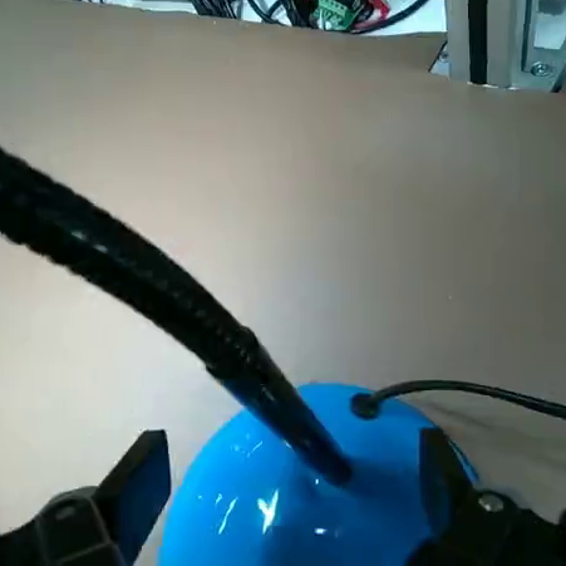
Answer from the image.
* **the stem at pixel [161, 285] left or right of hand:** Left.
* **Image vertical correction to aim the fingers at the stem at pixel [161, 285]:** Up.
